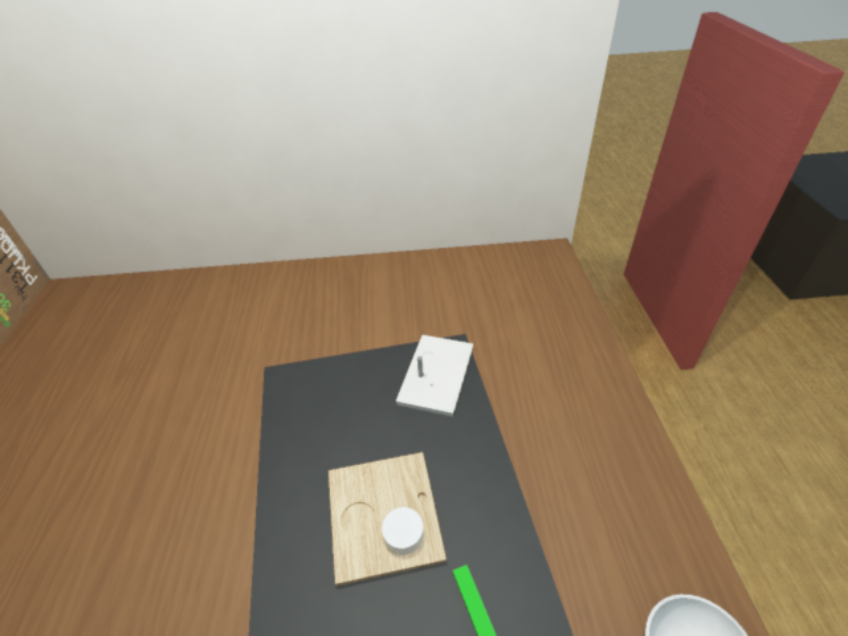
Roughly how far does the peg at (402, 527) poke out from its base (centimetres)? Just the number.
2
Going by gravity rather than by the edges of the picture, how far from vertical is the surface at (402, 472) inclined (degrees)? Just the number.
90
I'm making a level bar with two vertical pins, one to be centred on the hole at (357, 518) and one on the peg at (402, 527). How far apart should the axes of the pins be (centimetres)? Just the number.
6
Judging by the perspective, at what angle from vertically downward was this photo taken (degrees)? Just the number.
47
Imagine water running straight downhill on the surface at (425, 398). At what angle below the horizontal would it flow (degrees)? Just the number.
0
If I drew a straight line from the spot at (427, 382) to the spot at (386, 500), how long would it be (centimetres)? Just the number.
20
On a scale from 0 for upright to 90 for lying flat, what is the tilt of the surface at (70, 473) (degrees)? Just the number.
90
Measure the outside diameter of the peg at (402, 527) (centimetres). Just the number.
5
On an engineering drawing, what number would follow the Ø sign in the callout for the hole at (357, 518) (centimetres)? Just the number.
4
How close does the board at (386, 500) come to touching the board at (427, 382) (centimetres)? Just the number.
8
